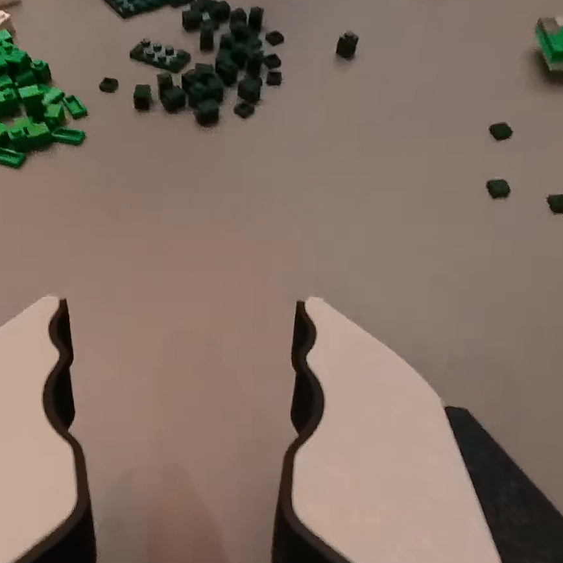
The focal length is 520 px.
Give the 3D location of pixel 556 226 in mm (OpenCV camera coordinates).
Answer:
(118, -22, 266)

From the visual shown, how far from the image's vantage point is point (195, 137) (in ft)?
0.905

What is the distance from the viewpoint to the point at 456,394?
0.208 meters

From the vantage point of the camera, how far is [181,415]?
0.186 meters

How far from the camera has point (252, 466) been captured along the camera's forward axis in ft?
0.588

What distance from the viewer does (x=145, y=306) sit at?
21.2 cm

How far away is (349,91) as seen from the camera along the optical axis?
0.311m

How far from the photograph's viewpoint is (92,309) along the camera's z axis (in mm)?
207

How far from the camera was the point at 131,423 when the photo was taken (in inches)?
7.13

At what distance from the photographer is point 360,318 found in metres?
0.223
